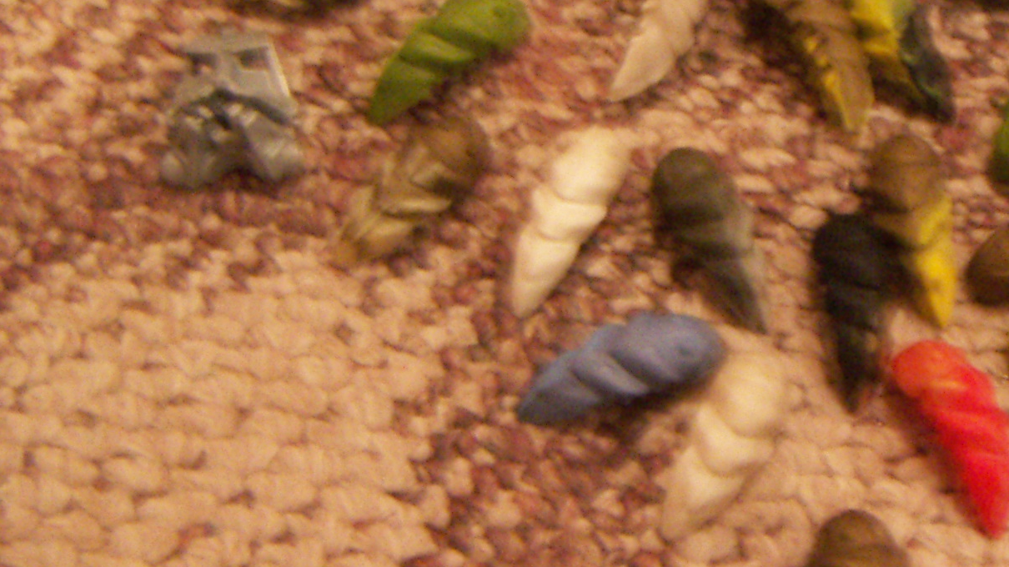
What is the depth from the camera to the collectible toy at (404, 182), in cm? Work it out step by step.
Edge pixels: (340, 258), (479, 126)
Real size across the line of sight ≈ 4.4 cm
Apparent size = √((479 − 340)² + (258 − 126)²) = 192 px
Focal length ≈ 1770 px
Depth = focal length × real size / apparent size = 1770 × 4.4 / 192 = 40.6 cm
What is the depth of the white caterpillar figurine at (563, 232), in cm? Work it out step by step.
Edge pixels: (626, 131), (514, 313)
Real size across the line of sight ≈ 5.4 cm
Apparent size = √((626 − 514)² + (313 − 131)²) = 214 px
Depth = focal length × real size / apparent size = 1770 × 5.4 / 214 = 44.7 cm
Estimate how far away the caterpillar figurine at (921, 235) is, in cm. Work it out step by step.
Edge pixels: (914, 133), (932, 324)
Real size across the line of sight ≈ 4.8 cm
Apparent size = √((932 − 914)² + (324 − 133)²) = 192 px
Depth = focal length × real size / apparent size = 1770 × 4.8 / 192 = 44.2 cm
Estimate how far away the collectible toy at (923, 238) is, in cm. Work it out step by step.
Edge pixels: (899, 134), (935, 325)
Real size across the line of sight ≈ 4.9 cm
Apparent size = √((935 − 899)² + (325 − 134)²) = 194 px
Depth = focal length × real size / apparent size = 1770 × 4.9 / 194 = 44.7 cm
